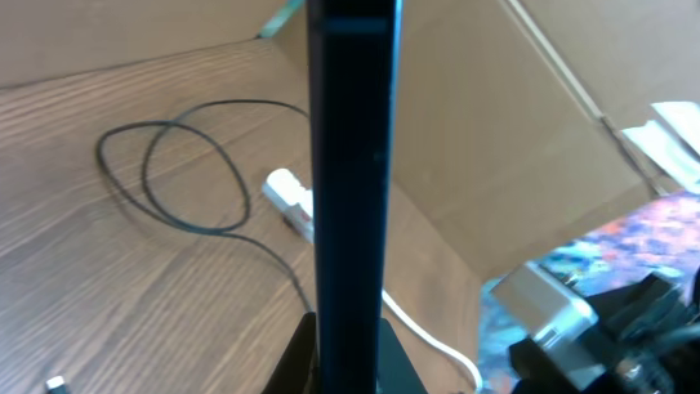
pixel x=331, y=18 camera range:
0.046 metres
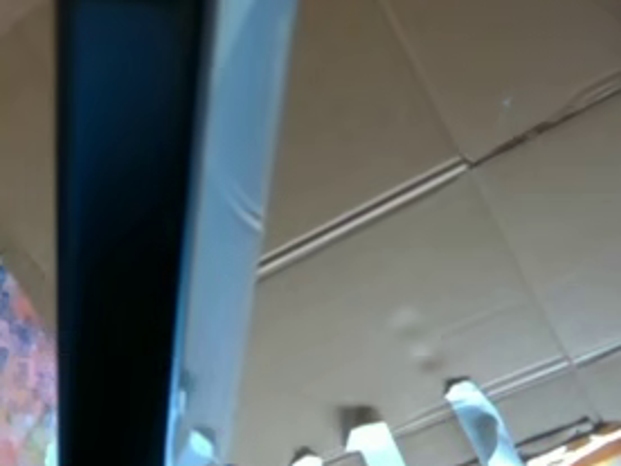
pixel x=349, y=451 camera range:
1.085 metres
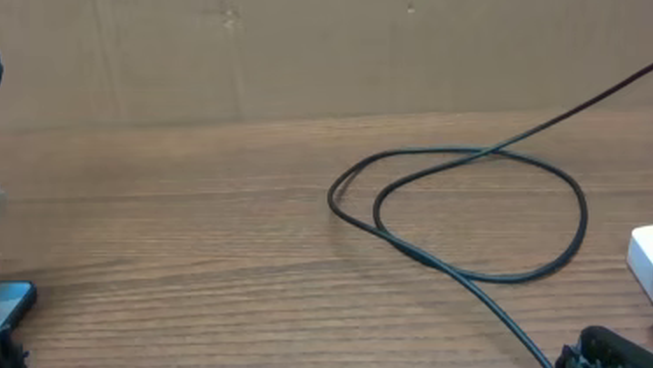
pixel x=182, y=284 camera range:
0.401 metres
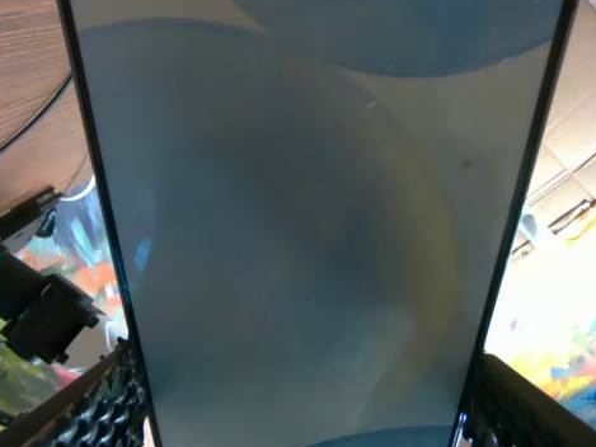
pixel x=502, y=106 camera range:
0.065 metres
